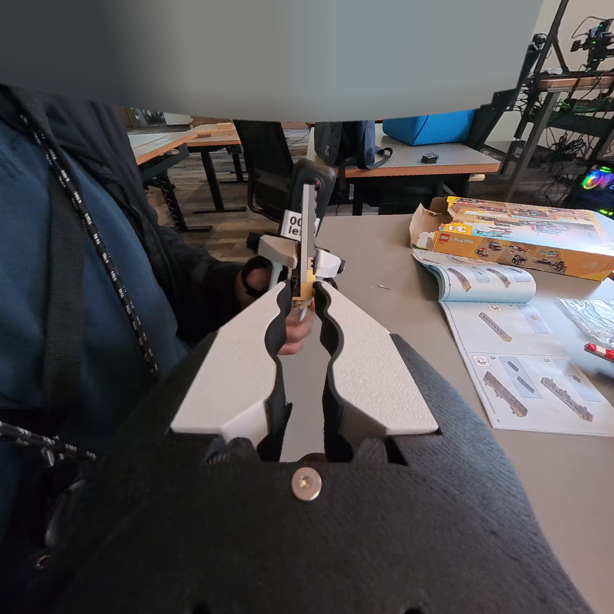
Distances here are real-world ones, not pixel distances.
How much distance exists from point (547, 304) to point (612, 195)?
2.430m

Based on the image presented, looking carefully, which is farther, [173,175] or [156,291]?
[173,175]

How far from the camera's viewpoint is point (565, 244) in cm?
42.5

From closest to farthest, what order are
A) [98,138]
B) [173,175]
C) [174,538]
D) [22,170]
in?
[174,538] < [22,170] < [98,138] < [173,175]

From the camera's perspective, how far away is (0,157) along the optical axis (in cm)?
14.1

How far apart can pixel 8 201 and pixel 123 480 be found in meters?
0.180

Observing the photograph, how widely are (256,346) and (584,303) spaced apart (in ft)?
1.711

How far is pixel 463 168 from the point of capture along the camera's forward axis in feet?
3.267

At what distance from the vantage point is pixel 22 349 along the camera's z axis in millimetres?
135

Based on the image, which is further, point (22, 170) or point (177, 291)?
point (177, 291)

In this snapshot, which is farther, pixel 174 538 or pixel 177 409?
pixel 177 409

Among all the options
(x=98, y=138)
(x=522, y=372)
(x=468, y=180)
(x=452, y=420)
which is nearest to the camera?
(x=452, y=420)

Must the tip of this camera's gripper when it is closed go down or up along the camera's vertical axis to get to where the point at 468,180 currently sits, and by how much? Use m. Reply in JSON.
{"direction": "up", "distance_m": 0.524}

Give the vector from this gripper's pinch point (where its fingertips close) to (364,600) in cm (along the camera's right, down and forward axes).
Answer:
(1.0, 5.8, -11.5)

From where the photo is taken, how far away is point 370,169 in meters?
1.005

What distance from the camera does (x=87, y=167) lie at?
0.198m

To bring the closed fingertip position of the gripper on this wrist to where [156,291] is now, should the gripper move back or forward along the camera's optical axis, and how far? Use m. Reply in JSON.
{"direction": "forward", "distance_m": 0.100}

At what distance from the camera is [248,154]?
1.608 m

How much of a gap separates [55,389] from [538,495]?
36.2 cm

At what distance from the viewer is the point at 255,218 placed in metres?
2.596

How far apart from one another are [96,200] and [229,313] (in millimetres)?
173

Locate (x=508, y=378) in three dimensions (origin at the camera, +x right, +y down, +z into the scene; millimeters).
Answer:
(234, 83, 299)

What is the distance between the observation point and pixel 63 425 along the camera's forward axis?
154 mm

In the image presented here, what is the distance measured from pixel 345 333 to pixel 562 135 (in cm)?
366.5

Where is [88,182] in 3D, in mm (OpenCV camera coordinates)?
(-166, -94, 195)

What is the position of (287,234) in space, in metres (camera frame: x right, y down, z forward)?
(-0.023, -0.083, 0.293)

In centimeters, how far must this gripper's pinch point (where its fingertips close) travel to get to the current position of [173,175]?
477.7
